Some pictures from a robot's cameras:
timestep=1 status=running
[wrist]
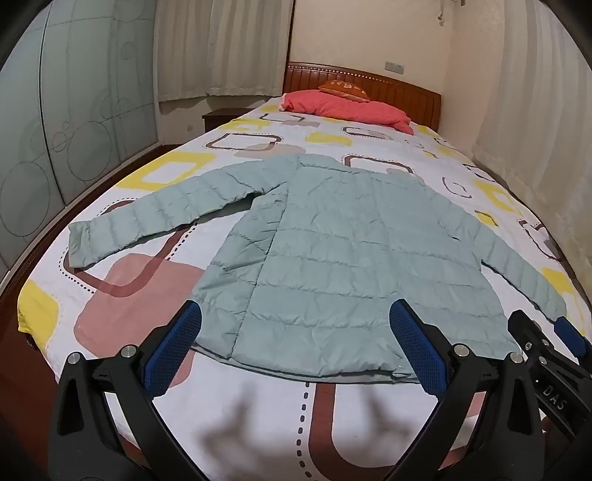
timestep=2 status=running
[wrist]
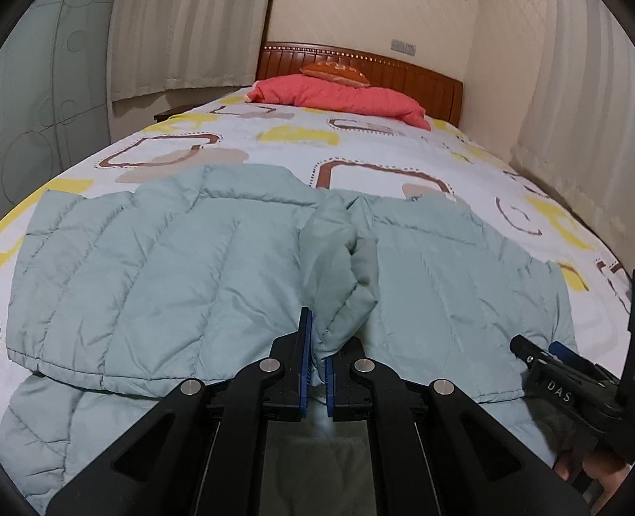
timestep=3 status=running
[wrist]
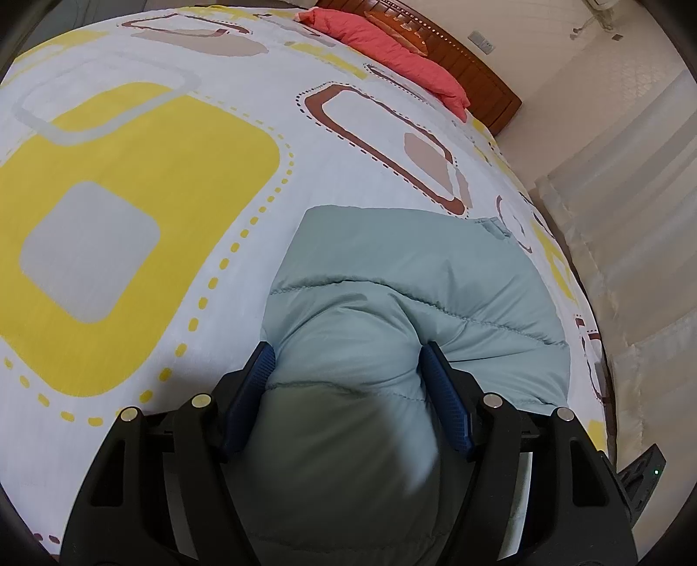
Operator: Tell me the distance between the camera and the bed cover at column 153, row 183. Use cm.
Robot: 10.6
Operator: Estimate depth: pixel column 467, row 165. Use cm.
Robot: 45.8
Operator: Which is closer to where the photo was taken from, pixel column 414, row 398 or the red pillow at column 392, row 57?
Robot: pixel column 414, row 398
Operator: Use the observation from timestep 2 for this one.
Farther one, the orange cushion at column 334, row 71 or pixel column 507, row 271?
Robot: orange cushion at column 334, row 71
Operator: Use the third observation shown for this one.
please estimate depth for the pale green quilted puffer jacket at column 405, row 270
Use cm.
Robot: 13.8
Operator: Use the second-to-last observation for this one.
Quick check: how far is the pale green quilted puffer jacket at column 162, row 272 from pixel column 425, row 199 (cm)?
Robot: 29.7
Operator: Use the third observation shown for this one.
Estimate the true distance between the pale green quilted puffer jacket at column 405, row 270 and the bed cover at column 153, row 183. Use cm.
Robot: 14.3
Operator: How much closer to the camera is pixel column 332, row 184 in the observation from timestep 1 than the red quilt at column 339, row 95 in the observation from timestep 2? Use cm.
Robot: 54.8
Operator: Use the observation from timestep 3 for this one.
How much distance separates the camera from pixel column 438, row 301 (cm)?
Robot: 13.9
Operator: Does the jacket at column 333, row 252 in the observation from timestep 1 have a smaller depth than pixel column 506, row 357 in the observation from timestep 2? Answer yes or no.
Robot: No.
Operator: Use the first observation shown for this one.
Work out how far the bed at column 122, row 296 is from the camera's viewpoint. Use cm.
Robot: 22.6
